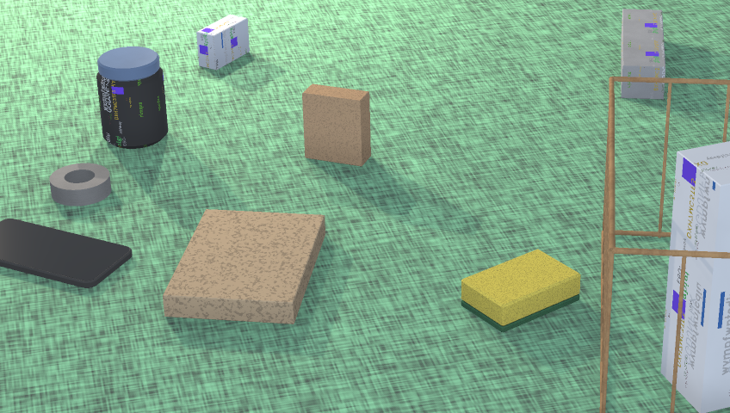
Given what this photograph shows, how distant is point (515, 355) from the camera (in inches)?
55.83

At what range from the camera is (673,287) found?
1337 mm

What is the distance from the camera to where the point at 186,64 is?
2.02 metres

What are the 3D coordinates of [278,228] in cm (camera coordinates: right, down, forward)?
(-8.4, 2.1, 158.5)

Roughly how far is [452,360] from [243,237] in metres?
0.27

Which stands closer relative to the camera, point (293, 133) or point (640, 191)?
point (640, 191)

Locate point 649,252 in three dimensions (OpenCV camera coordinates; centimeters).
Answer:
(21.6, 3.5, 123.3)

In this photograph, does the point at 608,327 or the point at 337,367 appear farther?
the point at 337,367

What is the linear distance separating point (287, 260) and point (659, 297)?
13.69 inches

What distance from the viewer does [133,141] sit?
1.80 meters

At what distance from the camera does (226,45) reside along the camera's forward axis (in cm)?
200.3

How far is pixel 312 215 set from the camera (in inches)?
63.28

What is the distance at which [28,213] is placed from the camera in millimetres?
1675

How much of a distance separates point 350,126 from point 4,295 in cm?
41.9

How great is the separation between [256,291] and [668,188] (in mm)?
474

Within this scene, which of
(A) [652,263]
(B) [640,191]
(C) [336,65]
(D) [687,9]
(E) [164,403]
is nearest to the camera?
(E) [164,403]

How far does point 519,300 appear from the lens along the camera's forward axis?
144.8cm

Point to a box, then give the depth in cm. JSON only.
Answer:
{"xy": [642, 52], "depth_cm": 190.8}
